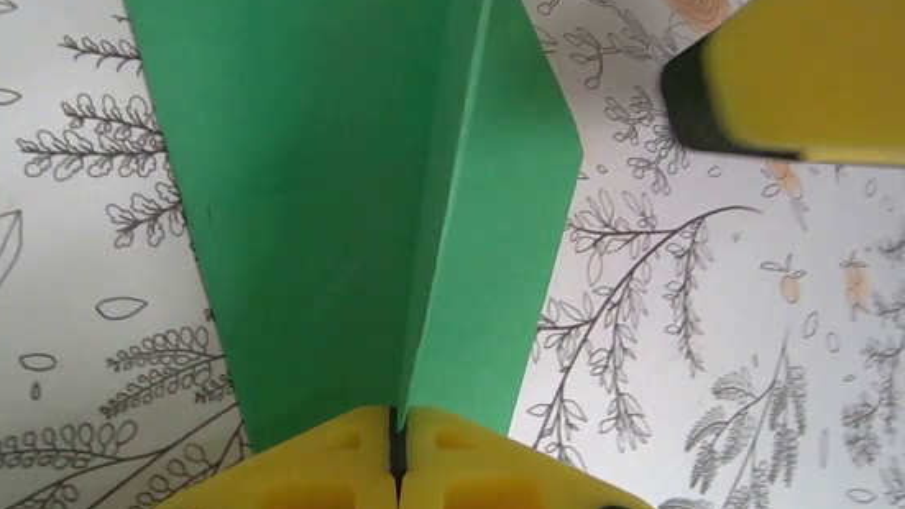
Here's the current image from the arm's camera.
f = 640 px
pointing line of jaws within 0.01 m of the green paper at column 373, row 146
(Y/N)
N
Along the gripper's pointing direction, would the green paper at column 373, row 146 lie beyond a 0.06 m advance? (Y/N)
N
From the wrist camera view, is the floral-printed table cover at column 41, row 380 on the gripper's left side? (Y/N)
Y
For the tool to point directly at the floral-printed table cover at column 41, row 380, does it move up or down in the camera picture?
Up
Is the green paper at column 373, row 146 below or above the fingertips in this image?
Above
